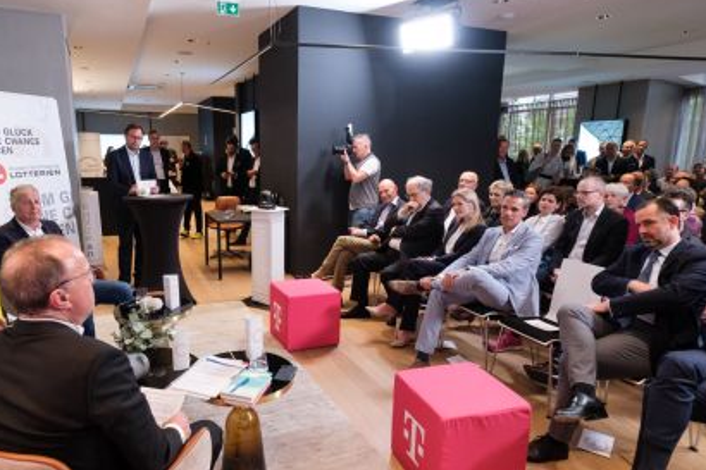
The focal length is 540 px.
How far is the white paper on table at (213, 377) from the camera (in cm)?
229.5
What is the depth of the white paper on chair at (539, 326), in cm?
331.2
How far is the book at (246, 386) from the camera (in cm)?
218.2
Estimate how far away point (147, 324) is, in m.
2.463
